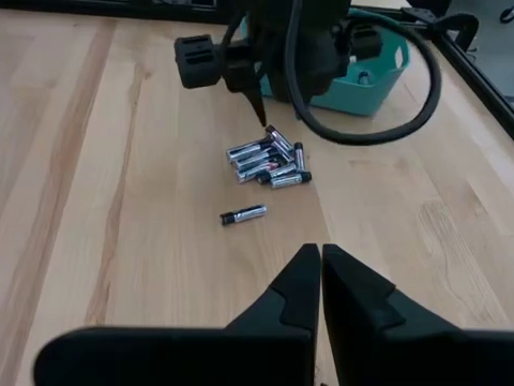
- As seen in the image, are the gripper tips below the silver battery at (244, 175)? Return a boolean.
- True.
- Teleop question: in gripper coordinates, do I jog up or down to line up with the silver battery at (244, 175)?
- It's down in the gripper's frame.
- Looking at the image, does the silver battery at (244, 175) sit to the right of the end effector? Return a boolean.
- False
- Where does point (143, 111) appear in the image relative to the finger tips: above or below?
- In the image, point (143, 111) is above the finger tips.
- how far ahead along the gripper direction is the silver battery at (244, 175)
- Around 23.7 cm to go.
